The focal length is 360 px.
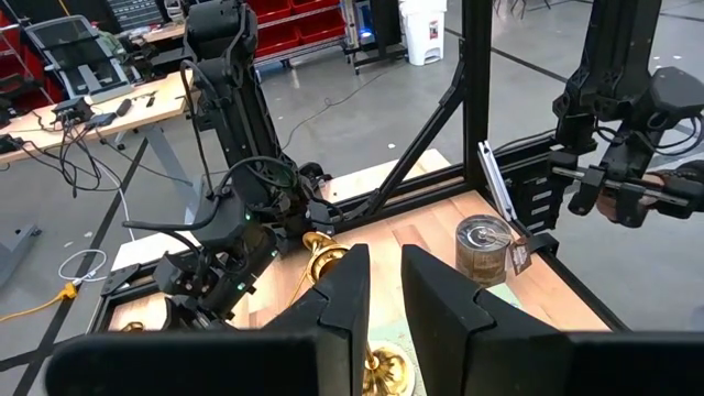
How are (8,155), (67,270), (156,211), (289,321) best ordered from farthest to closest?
(156,211)
(67,270)
(8,155)
(289,321)

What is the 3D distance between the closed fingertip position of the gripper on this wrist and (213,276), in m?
0.367

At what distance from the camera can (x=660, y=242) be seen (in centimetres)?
159.6

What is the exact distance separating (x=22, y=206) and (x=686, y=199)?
4.021 m

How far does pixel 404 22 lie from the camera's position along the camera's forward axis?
3581 millimetres

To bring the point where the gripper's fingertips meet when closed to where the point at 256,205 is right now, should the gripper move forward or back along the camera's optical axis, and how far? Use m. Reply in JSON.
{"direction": "forward", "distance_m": 0.385}

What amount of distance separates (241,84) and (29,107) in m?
2.648

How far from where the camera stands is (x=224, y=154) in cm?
47.9

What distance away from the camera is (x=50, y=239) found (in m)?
2.469

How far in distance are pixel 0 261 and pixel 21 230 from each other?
396mm

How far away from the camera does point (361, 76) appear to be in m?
3.877

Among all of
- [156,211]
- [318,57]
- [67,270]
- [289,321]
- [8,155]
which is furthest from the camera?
[318,57]

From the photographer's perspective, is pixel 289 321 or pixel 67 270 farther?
pixel 67 270

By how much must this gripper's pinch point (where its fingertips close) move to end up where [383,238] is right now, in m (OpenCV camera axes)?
(0.043, 0.050, 0.562)

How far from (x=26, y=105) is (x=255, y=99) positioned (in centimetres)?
263.8

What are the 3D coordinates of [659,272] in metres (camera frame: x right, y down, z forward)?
(1.282, 0.299, 1.482)

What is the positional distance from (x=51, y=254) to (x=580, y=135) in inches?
117.50

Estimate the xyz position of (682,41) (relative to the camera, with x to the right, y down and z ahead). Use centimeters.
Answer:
(296.2, -144.6, 319.4)

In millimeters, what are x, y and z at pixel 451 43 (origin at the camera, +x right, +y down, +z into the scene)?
(1118, -1827, 4104)

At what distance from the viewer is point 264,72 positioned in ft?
14.988

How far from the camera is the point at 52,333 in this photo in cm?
179.7

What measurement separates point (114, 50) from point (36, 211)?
1.533 metres

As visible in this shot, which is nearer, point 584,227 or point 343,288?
point 343,288

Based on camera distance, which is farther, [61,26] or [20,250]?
[61,26]

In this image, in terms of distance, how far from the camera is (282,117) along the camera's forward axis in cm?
337.5

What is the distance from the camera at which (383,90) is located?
3.461m

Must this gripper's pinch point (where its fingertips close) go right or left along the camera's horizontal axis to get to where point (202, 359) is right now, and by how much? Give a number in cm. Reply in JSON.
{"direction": "left", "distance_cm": 2.5}
